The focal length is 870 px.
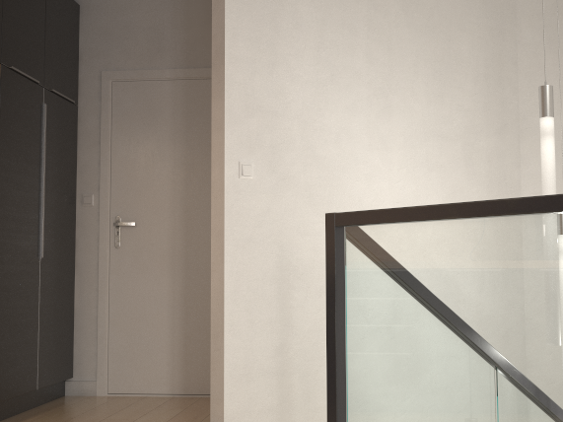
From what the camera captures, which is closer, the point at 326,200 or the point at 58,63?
the point at 326,200

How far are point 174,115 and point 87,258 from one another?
1.10 metres

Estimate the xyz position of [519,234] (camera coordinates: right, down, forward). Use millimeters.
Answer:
(696, 68, 2560)

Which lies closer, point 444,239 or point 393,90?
point 444,239

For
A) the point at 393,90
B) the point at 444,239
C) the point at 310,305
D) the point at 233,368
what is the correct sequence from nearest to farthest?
the point at 444,239
the point at 233,368
the point at 310,305
the point at 393,90

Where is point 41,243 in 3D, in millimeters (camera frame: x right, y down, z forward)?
(-1411, 188, 5159)

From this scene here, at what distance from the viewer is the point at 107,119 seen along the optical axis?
5.79 m

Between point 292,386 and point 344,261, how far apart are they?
4.15 ft

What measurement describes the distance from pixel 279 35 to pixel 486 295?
2.11m

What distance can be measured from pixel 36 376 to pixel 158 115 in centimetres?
182

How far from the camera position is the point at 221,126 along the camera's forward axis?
4092mm

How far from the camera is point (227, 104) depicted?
13.4ft

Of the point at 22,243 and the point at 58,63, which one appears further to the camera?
the point at 58,63

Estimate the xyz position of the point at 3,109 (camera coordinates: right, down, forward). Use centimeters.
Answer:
(-148, -54, 466)

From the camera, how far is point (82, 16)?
19.3 feet

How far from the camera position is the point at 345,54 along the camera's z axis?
4.59m

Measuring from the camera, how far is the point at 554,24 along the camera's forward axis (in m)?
5.51

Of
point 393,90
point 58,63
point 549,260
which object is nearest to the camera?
point 549,260

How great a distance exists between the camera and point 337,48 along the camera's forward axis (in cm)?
455

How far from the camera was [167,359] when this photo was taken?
5639mm

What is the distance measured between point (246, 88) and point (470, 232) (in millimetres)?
1769

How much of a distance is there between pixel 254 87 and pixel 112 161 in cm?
188

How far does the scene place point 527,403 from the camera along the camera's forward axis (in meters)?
2.52
